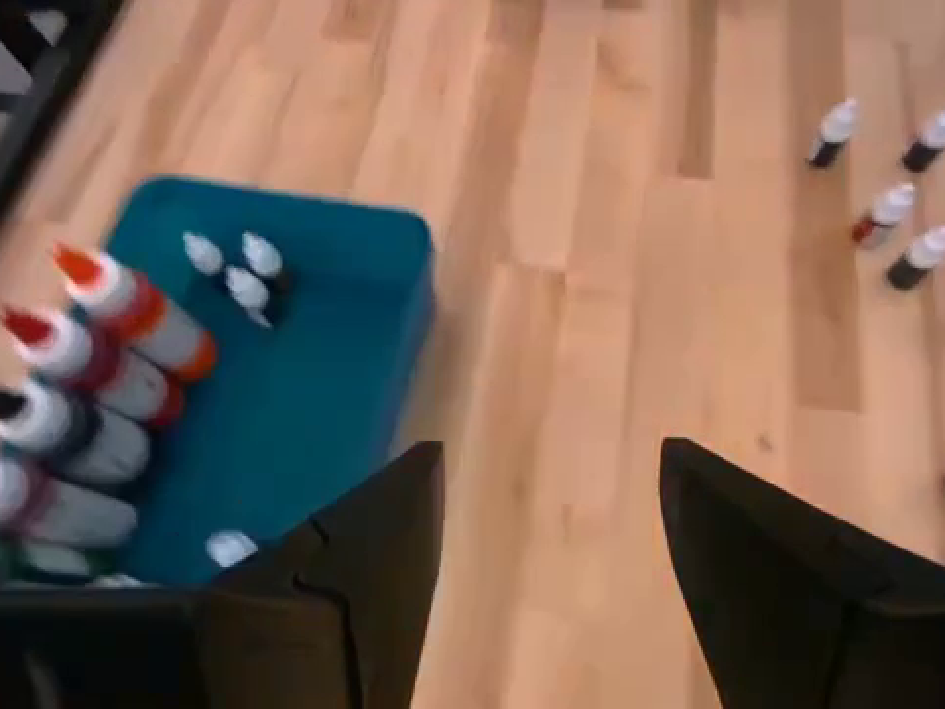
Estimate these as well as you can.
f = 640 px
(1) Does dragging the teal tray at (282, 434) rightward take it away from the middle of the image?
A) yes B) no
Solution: B
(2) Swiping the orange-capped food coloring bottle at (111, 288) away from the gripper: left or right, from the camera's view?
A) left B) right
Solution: A
